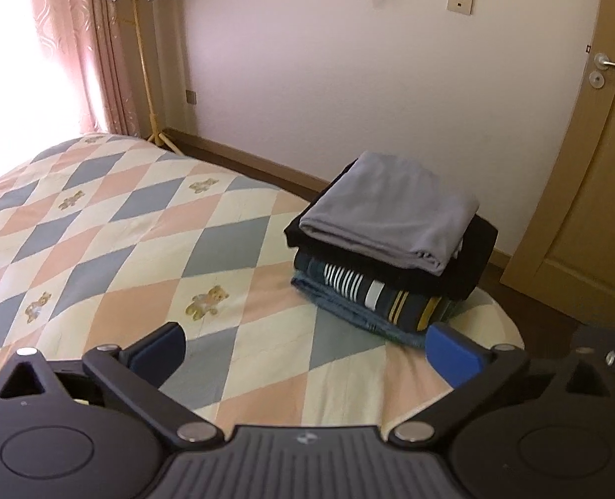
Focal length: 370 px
1. What depth would a depth sensor at the camera report for the coat stand at (142, 54) in cm? A rough figure will do.
157 centimeters
2. I want to know how far the coat stand at (142, 54) is from the bed at (80, 238). (Unit: cm) A rough figure will do.
135 centimeters
3. Please compare the point at (386, 64) and the grey folded garment at (391, 210) and say which is nearer to the camera.
the grey folded garment at (391, 210)
4. So how far away from us is the bed at (80, 238) in this picture in cm? A rough figure will do.
70 centimeters
